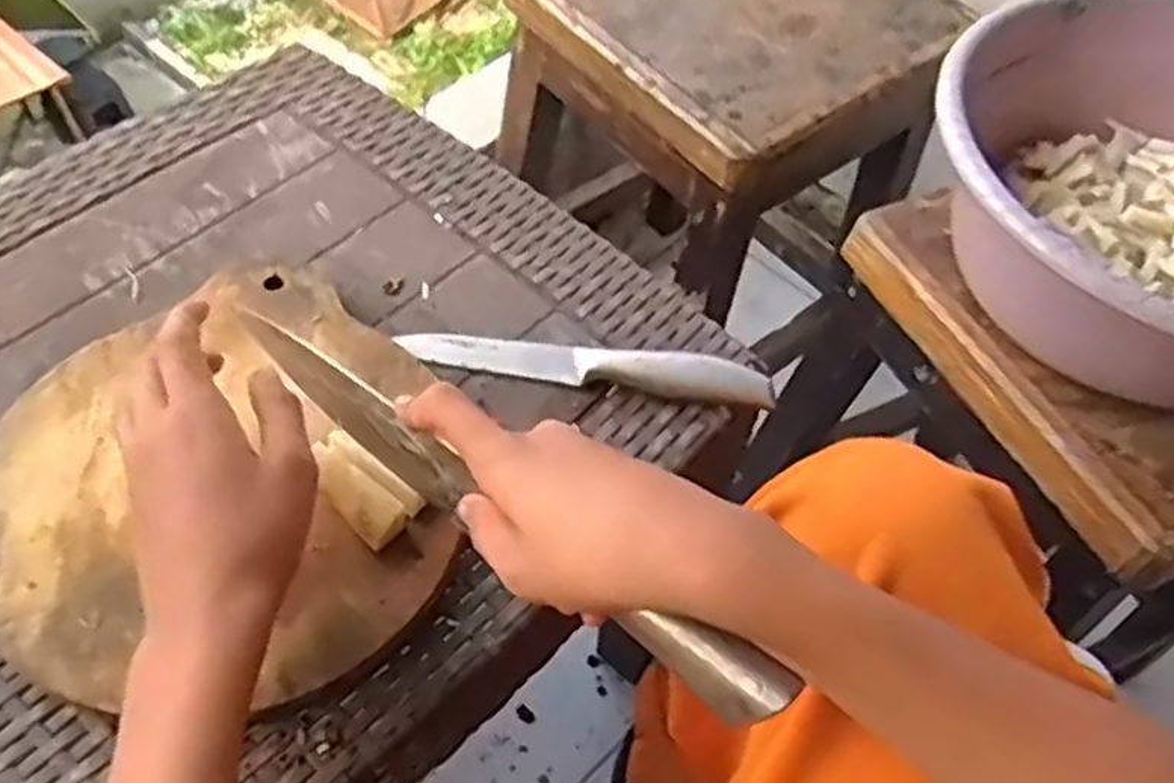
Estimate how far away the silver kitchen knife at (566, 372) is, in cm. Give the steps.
Opposite edges: (396, 339), (774, 389)
Physical span parallel to the image plane ≈ 21.5 cm
Span in the image = √((774 - 396)² + (389 - 339)²) = 381 px
Focal length ≈ 950 px
Distance from the camera = focal length × physical span / span in the image = 950 × 21.5 / 381 = 53.6 cm
